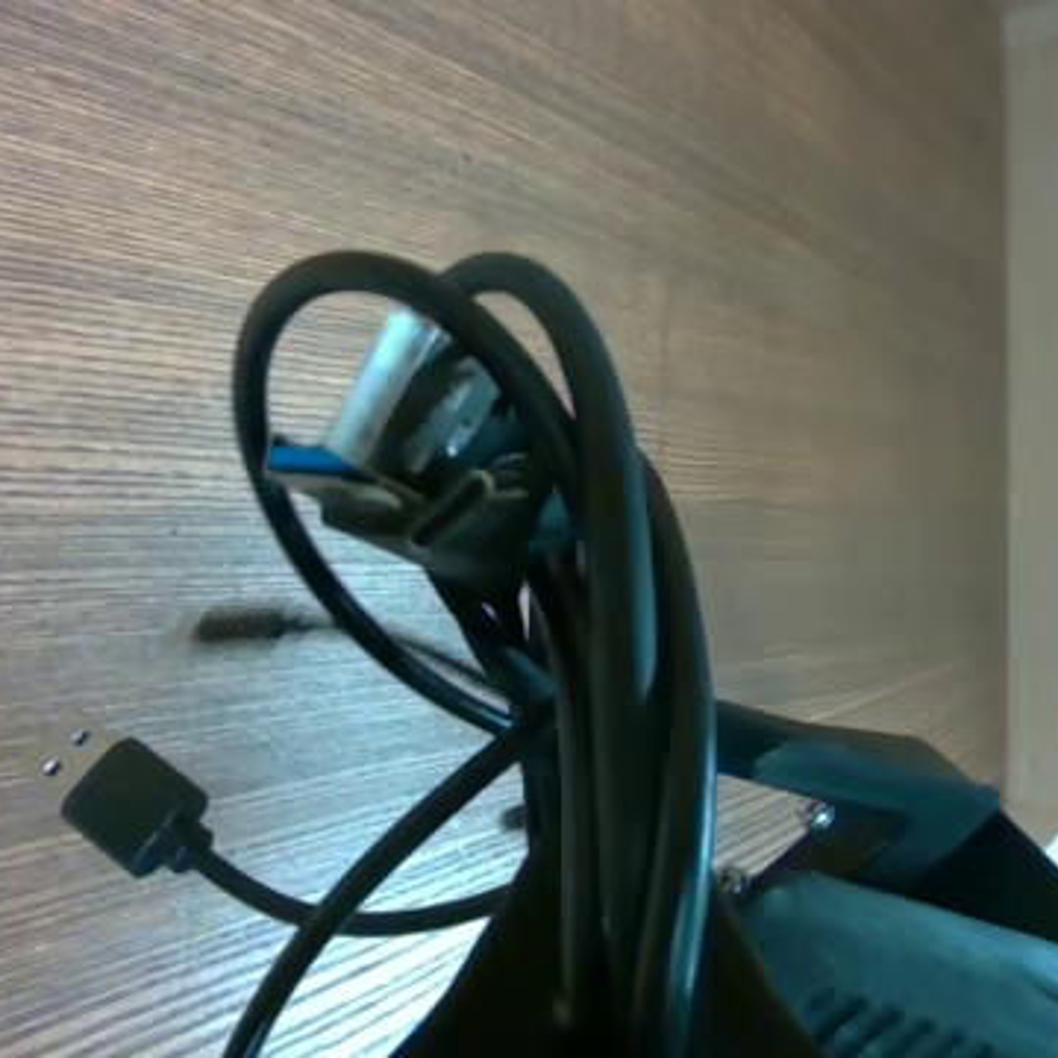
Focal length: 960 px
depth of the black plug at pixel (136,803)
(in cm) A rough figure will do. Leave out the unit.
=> 24
